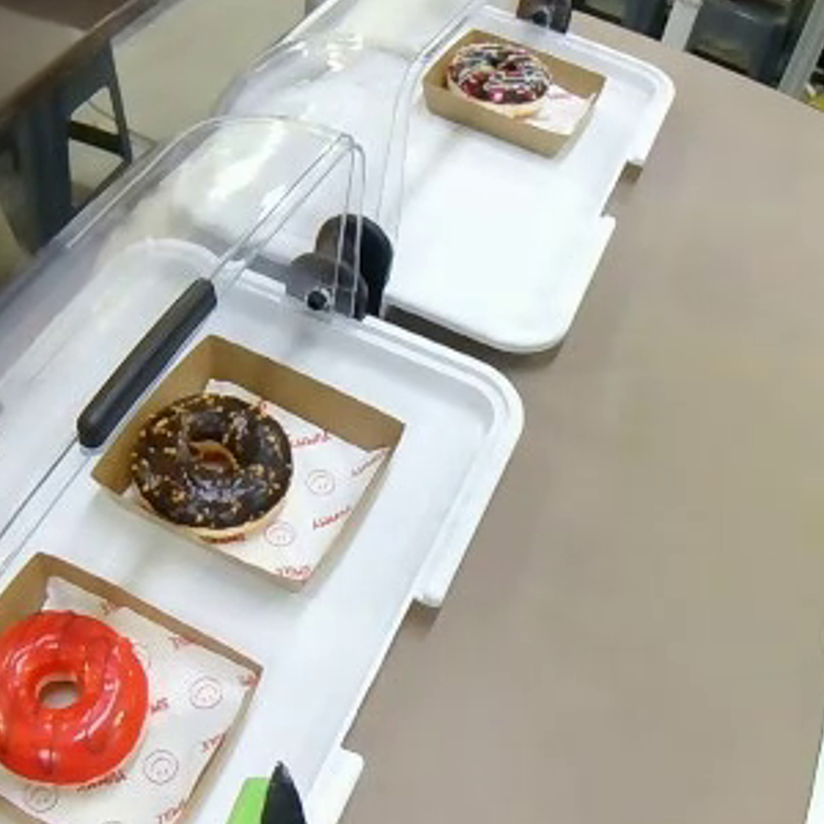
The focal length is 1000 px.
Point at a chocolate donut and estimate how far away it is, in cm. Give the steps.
Position in the image: (210, 465)
Edges: (143, 428), (283, 498)
Size in the image = sqrt((283 - 143)**2 + (498 - 428)**2) = 157 px
Physical size ~ 9.2 cm
Depth = focal length * physical size / size in the image = 1000 * 9.2 / 157 = 58.6 cm
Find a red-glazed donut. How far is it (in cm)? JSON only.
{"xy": [53, 742], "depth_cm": 43.6}
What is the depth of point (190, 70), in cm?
231.3
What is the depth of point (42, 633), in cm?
46.9
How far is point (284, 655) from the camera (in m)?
0.52
